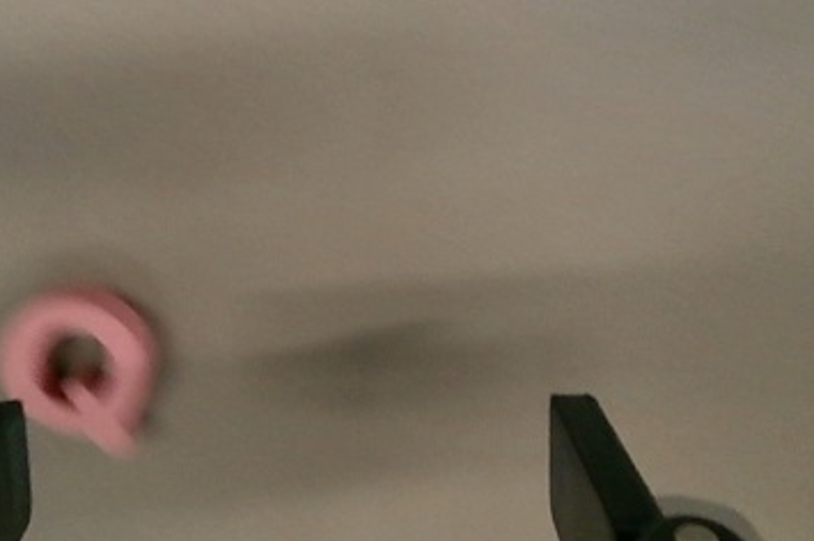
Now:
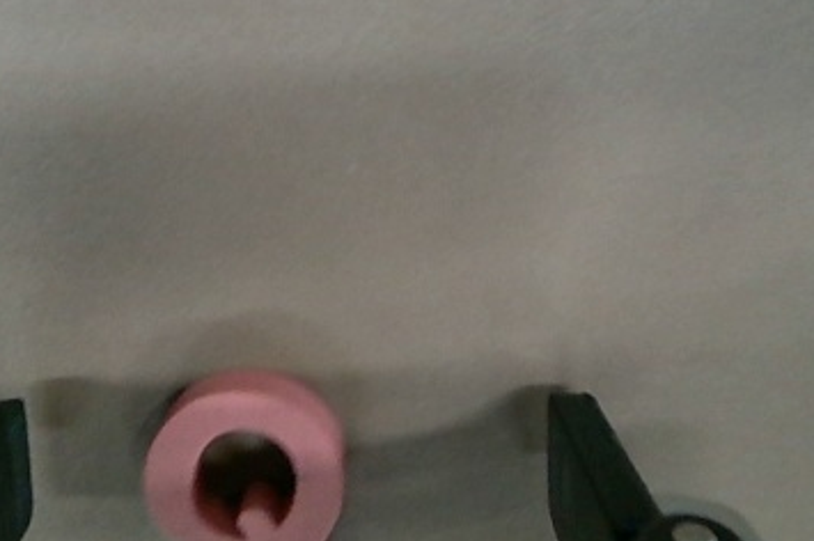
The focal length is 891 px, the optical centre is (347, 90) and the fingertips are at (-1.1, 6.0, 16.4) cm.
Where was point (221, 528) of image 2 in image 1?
[58, 401]
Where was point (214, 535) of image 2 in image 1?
[52, 405]
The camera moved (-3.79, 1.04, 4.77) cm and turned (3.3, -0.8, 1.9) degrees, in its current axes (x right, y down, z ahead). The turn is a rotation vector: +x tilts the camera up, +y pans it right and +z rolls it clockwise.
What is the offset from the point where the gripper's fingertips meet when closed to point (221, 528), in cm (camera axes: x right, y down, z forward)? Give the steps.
Match in image 1: (58, 401)
Lens distortion: small
With the camera's turn undone = (58, 401) rotated by (-3.3, 0.8, -1.9) degrees = (77, 468)
Disparity in x = 77 - 221 = -144 px
Pixels from centre = 77 - 347 = -270 px
Depth = (focal length · move right - pixels from centre · move ahead) / disparity = (891 · (-3.79) - (-270) · 4.77) / (-144) = (-3376.89 - (-1287.9)) / (-144) = -2088.99 / (-144) = 14.5 cm
Right of the camera = (x - centre x) · depth / focal length = (221 - 347) · 14.5 / 891 = -2.1 cm
Down from the camera = (y - centre y) · depth / focal length = (528 - 90) · 14.5 / 891 = 7.1 cm
Offset = (right, down, depth) - fingertips = (-2.1, 7.1, 14.5) - (-1.1, 6.0, 16.4) = (-1.0, 1.1, -1.9) cm
If I closed now, would that point be between the fingertips? yes
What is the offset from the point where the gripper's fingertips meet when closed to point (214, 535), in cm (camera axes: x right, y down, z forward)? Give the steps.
Match in image 1: (52, 405)
Lens distortion: small
With the camera's turn undone = (52, 405) rotated by (-3.3, 0.8, -1.9) degrees = (71, 472)
Disparity in x = 71 - 214 = -143 px
Pixels from centre = 71 - 347 = -276 px
Depth = (focal length · move right - pixels from centre · move ahead) / disparity = (891 · (-3.79) - (-276) · 4.77) / (-143) = (-3376.89 - (-1316.52)) / (-143) = -2060.37 / (-143) = 14.4 cm
Right of the camera = (x - centre x) · depth / focal length = (214 - 347) · 14.4 / 891 = -2.1 cm
Down from the camera = (y - centre y) · depth / focal length = (535 - 90) · 14.4 / 891 = 7.2 cm
Offset = (right, down, depth) - fingertips = (-2.1, 7.2, 14.4) - (-1.1, 6.0, 16.4) = (-1.0, 1.2, -2.0) cm
If I closed now, would that point be between the fingertips? maybe
